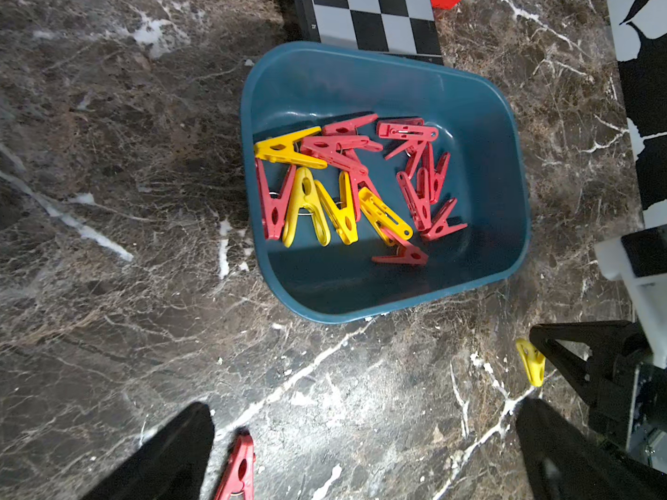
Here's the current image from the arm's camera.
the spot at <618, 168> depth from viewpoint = 478 mm
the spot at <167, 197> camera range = 219 mm
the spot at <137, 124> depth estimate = 215 mm
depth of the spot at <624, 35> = 529 mm
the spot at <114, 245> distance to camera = 207 mm
